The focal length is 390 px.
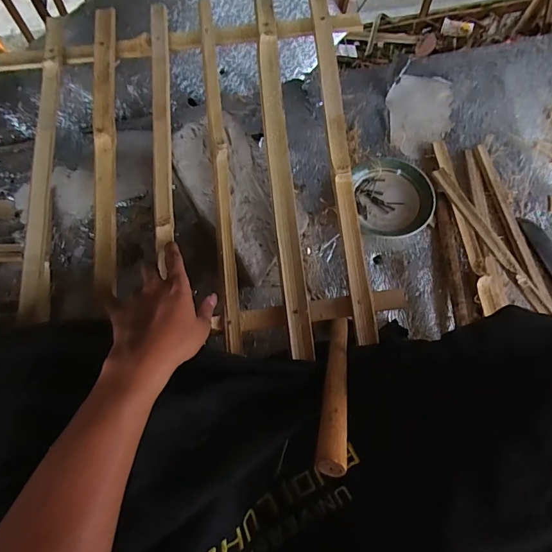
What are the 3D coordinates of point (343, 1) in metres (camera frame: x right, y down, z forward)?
(0.205, -0.849, 1.279)

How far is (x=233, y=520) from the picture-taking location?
33.9 centimetres

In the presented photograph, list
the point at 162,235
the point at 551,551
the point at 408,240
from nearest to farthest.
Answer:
1. the point at 551,551
2. the point at 162,235
3. the point at 408,240

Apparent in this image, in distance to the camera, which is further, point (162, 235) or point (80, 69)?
point (80, 69)

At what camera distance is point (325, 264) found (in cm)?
57.7

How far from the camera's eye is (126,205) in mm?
574

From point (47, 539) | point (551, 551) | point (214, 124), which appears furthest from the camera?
point (214, 124)

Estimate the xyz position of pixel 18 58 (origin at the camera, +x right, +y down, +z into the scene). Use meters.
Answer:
(-0.349, -0.294, 0.533)

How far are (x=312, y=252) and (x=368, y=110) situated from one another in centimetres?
27.4

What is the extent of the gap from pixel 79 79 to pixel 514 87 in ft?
2.45

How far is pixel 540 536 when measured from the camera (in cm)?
29.4

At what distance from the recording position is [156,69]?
543mm

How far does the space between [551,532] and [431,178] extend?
458mm

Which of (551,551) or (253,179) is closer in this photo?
(551,551)

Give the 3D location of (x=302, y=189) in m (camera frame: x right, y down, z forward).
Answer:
(0.039, -0.132, 0.609)

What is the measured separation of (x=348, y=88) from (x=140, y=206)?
401 mm

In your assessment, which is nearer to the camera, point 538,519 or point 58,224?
point 538,519

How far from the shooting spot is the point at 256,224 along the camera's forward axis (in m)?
0.49

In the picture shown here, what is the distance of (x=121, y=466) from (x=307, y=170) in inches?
18.90

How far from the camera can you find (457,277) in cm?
56.6

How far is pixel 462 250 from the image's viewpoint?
1.927 ft

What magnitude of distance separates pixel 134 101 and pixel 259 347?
0.52 meters

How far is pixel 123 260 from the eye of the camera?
1.813ft
